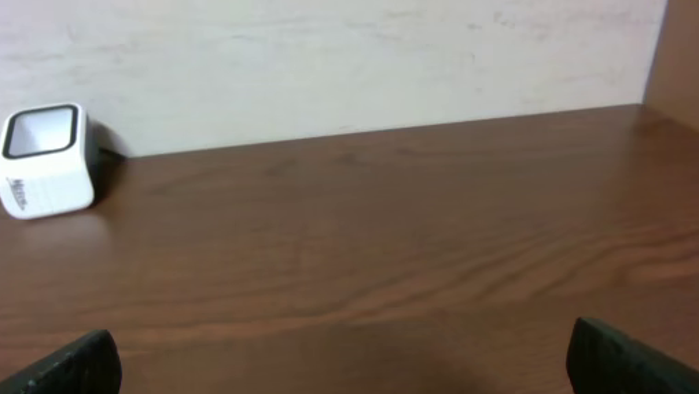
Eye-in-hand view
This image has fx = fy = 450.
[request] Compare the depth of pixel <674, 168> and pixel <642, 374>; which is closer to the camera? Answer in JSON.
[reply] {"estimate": "pixel <642, 374>"}
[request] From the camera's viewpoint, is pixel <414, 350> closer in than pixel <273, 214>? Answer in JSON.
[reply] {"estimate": true}
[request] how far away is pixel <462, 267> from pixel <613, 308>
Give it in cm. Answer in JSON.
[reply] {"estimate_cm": 10.6}
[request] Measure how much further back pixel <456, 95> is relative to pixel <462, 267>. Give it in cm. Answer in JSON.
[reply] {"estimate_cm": 24.1}
